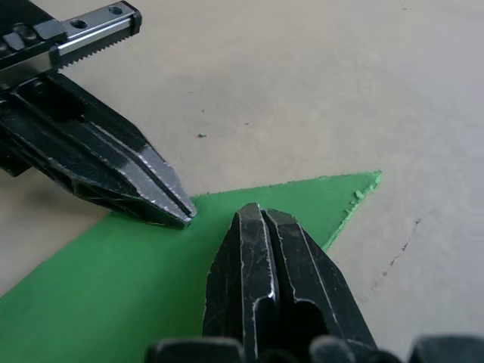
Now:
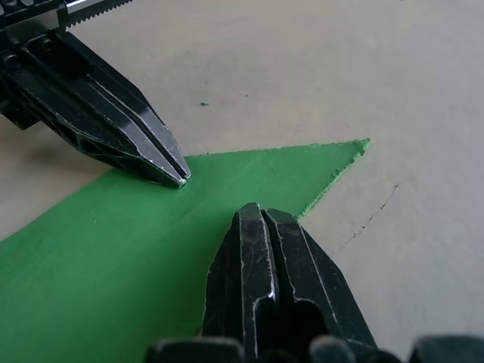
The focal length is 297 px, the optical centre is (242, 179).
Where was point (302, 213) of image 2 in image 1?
hidden
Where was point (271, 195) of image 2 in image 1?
hidden
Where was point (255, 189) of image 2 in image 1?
hidden
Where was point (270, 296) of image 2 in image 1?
on the gripper
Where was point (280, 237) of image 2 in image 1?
on the gripper
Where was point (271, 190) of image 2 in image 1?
hidden
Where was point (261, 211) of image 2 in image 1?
on the gripper
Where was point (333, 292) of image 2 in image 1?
on the gripper
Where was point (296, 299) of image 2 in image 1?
on the gripper
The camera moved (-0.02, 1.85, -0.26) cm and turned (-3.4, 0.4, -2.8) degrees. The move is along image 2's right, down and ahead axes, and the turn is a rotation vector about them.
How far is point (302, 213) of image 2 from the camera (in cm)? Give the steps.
Match in image 1: hidden, so can't triangulate
Estimated depth ≈ 10.6 cm
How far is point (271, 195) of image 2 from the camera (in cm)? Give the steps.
Match in image 1: hidden, so can't triangulate
Estimated depth ≈ 10.9 cm
